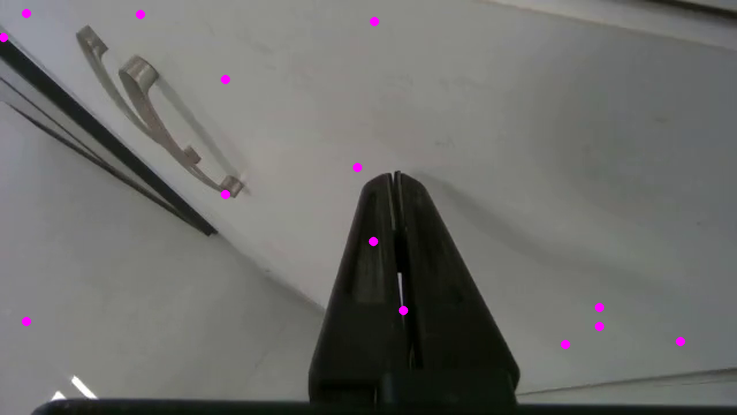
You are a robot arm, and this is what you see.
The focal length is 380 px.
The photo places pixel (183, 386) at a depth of thirty inches.
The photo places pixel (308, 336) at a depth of thirty inches.
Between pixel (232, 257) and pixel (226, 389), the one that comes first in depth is pixel (226, 389).
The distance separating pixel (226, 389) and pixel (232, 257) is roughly eleven inches.
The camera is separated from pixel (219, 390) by twenty-nine inches.
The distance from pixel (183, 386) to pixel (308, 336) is eleven inches.
